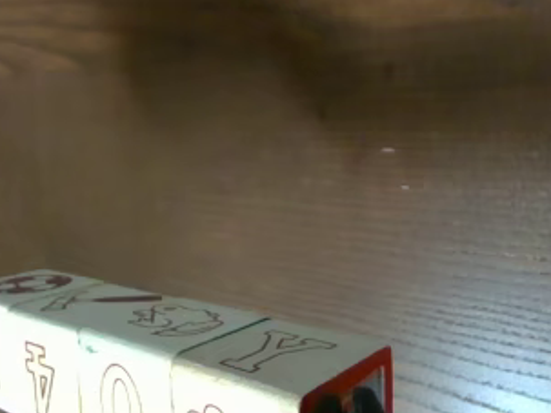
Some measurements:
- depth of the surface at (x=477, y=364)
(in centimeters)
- 22.9 cm
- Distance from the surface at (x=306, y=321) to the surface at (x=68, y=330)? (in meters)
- 0.163 m
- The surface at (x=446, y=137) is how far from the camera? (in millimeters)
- 234 mm
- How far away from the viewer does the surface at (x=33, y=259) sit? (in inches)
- 16.3 in
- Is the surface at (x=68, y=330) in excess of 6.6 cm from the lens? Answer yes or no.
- yes
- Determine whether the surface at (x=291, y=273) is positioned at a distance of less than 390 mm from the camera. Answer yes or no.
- yes
